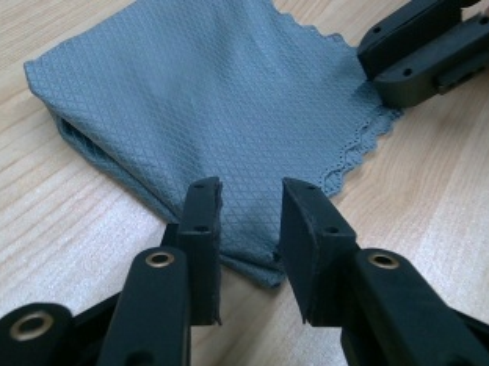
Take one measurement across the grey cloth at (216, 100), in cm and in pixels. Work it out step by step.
True size ≈ 11.5 cm
Edge pixels: (107, 19), (338, 191)
Apparent size = √((338 - 107)² + (191 - 19)²) = 288 px
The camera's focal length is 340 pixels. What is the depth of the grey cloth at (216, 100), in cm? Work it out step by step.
Depth = focal length · true size / apparent size = 340 · 11.5 / 288 = 13.6 cm
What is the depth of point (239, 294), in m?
0.105
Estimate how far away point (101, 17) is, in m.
0.168
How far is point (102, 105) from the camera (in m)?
0.110
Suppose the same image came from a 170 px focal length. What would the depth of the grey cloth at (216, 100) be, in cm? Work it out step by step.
Depth = focal length · true size / apparent size = 170 · 11.5 / 288 = 6.8 cm
